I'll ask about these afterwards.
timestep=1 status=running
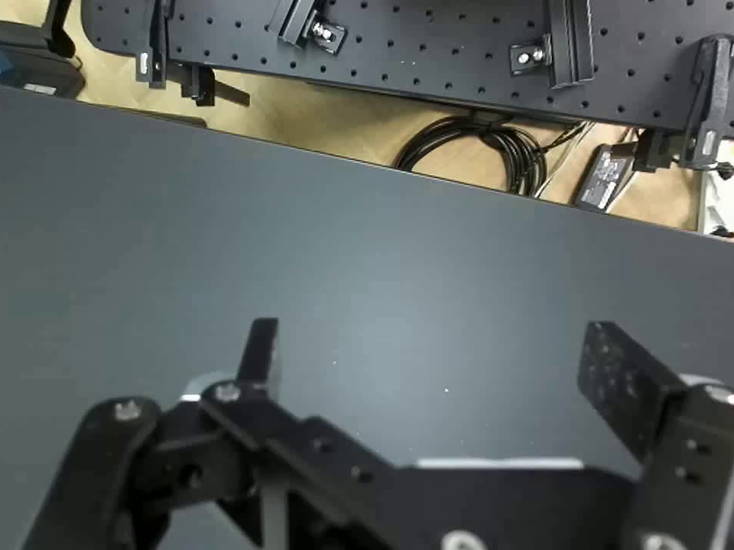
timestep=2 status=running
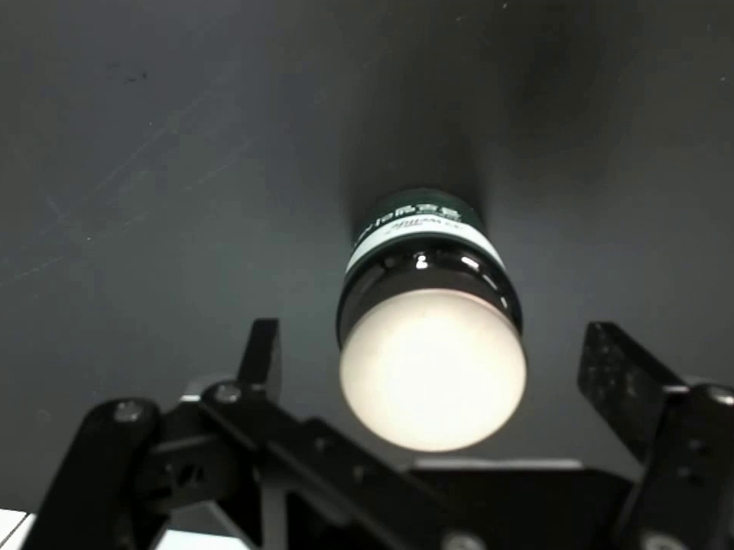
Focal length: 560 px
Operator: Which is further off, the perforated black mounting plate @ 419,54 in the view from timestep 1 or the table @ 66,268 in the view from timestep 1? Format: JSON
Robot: {"result": "table"}
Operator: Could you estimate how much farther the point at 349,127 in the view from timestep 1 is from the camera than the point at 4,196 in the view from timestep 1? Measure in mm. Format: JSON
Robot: {"result_mm": 465}
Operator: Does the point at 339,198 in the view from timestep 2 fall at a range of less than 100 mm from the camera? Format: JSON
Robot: {"result": false}
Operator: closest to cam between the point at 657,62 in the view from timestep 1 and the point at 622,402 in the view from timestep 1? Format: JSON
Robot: {"result": "point at 622,402 in the view from timestep 1"}
